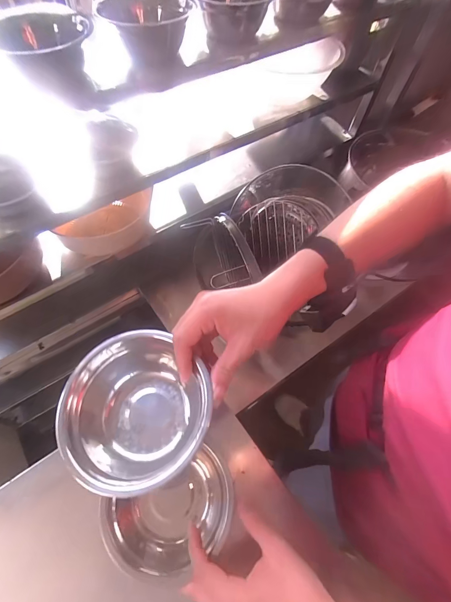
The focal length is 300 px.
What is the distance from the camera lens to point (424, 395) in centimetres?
27.5

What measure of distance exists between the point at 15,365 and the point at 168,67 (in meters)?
0.73

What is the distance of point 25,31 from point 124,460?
1.935 feet

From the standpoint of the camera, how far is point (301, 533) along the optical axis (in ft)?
1.69

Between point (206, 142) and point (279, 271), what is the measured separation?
1.768ft

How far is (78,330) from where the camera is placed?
0.77 meters

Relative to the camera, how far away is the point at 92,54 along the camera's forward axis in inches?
25.81

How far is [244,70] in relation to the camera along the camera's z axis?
564 millimetres

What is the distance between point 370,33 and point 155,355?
35.42 inches

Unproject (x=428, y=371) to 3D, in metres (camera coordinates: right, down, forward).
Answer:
(0.176, 0.061, 0.282)

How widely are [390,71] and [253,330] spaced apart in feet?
3.36

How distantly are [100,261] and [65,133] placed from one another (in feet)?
0.86

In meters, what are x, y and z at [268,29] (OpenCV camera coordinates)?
(0.084, -0.552, 0.616)

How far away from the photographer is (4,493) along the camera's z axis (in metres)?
0.39

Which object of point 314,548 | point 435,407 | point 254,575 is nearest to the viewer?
point 435,407

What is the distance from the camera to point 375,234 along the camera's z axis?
13.17 inches

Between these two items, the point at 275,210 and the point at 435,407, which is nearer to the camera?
the point at 435,407

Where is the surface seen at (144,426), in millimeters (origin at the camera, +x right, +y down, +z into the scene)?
(-92, 138, 334)

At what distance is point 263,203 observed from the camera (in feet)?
2.13

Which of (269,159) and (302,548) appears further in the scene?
(269,159)

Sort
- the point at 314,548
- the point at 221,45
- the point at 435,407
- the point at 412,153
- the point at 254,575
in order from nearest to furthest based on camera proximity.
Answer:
the point at 435,407 → the point at 254,575 → the point at 314,548 → the point at 221,45 → the point at 412,153

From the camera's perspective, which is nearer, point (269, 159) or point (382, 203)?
point (382, 203)

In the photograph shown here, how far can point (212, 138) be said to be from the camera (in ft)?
2.38
